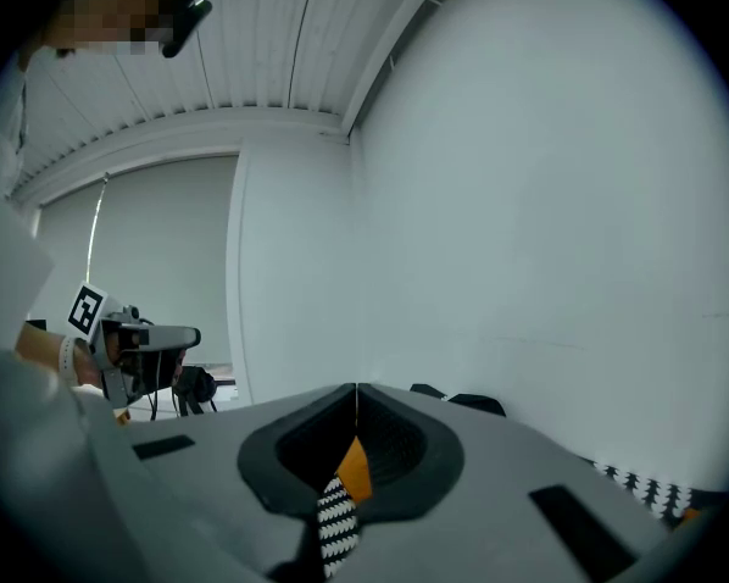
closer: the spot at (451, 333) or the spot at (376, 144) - the spot at (451, 333)
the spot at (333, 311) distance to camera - 131.4 cm
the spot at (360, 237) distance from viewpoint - 134.9 cm
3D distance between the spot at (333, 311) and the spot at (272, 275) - 49.9 cm
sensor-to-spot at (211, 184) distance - 110.1 cm
